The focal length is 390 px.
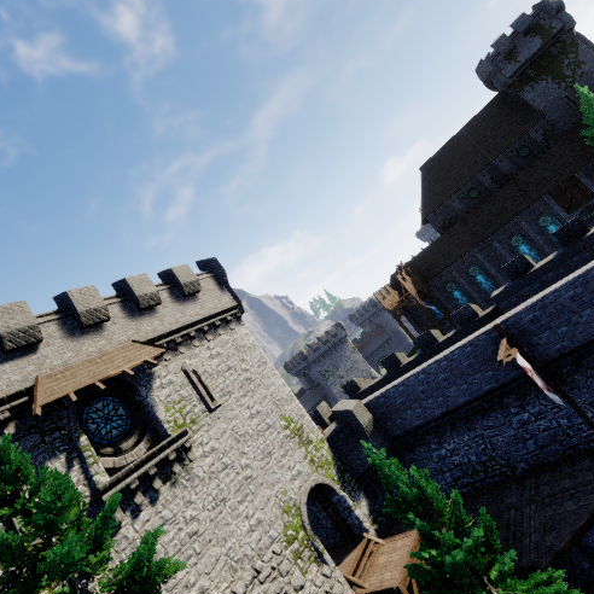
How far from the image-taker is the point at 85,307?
16.3 metres

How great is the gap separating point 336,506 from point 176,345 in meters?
11.8

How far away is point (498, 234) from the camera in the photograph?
41590 mm

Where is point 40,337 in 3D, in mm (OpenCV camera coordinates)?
(-10073, 1579, 14520)

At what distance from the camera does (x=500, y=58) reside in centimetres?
3956

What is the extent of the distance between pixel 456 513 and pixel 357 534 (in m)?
10.3

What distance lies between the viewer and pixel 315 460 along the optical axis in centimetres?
2128

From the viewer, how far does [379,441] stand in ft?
77.7

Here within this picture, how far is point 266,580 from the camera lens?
1571 centimetres

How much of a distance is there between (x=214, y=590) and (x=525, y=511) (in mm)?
14103

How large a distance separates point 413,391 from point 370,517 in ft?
22.8

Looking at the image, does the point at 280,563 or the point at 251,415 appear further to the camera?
the point at 251,415

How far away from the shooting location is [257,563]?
16015mm

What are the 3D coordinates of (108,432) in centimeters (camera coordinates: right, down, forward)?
(-784, 558, 1577)

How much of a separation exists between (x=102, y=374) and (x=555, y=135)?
45.7 meters

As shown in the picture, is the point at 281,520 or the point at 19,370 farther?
the point at 281,520

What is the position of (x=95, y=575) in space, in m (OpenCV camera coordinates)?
(-5.09, 6.97, 9.82)

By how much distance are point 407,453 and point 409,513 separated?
41.3ft

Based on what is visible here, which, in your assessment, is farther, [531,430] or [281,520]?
[531,430]

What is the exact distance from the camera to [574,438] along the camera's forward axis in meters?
20.1

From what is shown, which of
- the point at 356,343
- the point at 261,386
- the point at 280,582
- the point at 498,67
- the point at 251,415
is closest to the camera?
the point at 280,582

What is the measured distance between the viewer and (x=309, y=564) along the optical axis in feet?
57.8

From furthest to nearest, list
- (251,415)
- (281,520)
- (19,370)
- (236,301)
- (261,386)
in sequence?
1. (236,301)
2. (261,386)
3. (251,415)
4. (281,520)
5. (19,370)
